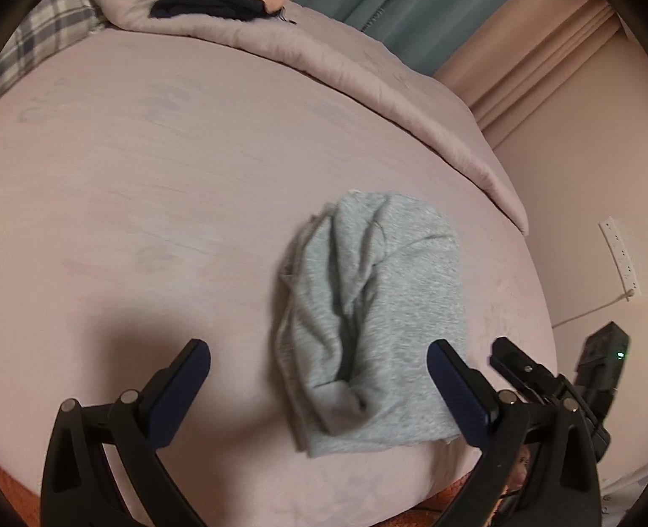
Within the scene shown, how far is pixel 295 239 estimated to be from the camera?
250mm

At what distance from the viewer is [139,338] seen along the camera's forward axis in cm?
14.3

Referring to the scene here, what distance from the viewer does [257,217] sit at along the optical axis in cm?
24.0

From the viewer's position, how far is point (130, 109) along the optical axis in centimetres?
21.5

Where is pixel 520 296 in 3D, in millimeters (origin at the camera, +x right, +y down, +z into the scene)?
(515, 84, 536)

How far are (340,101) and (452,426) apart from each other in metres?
0.59

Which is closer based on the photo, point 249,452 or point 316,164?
point 249,452

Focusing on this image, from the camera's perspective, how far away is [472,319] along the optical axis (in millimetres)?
354

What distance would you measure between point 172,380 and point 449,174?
72.1 cm

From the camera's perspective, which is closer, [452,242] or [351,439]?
[351,439]

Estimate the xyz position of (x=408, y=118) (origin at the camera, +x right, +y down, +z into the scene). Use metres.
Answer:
(0.206, -0.355, 0.543)

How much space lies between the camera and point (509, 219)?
802 mm

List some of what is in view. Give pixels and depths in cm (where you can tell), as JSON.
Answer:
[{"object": "pink duvet", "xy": [363, 76], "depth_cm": 48.1}, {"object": "orange rug", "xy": [8, 490]}, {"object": "small grey garment", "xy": [376, 321], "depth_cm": 18.6}, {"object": "wall socket strip", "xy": [621, 258]}, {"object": "pink bed sheet", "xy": [152, 203], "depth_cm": 19.1}]

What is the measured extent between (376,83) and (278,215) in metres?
0.47

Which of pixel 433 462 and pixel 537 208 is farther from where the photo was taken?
pixel 537 208

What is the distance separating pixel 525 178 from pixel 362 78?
4.423ft

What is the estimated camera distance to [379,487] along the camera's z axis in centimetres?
16.9

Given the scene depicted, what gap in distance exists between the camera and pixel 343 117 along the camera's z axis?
0.45 meters
